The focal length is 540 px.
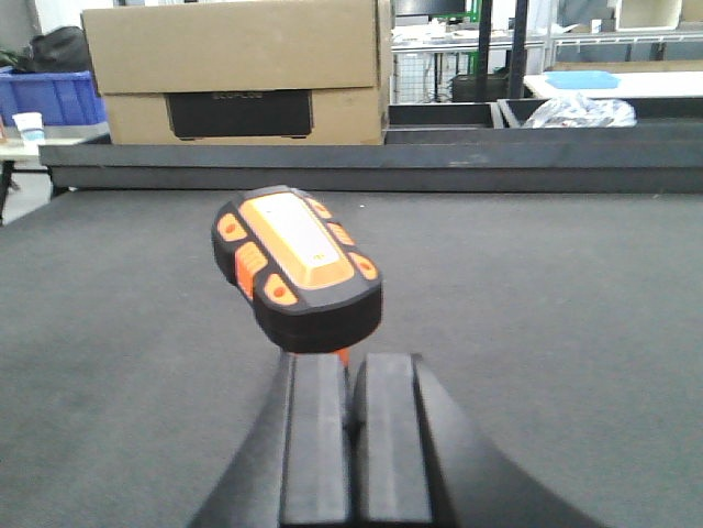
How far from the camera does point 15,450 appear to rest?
15.69 inches

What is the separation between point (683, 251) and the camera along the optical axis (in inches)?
25.67

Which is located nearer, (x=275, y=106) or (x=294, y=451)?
(x=294, y=451)

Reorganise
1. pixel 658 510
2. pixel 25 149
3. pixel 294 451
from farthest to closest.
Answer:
pixel 25 149 > pixel 658 510 > pixel 294 451

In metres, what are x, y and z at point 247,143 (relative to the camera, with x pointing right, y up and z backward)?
(-0.180, 0.183, -0.949)

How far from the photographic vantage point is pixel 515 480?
0.255 feet

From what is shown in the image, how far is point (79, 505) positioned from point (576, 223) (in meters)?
0.651

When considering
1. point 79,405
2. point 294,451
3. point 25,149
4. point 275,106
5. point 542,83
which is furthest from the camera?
point 542,83

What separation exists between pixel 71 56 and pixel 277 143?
115.3cm

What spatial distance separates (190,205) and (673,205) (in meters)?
0.734

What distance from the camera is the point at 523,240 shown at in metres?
0.705

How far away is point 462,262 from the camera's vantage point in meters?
0.654

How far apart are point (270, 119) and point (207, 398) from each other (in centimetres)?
59.5

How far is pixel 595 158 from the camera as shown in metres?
0.836

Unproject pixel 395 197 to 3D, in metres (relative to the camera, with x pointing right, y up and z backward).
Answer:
(0.073, 0.082, -0.881)

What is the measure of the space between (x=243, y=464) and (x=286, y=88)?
2.861ft

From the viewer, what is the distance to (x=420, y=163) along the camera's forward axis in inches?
34.74

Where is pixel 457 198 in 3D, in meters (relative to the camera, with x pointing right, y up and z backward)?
(0.168, 0.079, -0.861)

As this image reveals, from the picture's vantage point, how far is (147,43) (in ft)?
2.916

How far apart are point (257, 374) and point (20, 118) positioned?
1473 millimetres

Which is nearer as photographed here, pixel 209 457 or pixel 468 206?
pixel 209 457

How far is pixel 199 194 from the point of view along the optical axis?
0.947 metres

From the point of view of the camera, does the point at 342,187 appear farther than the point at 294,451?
Yes
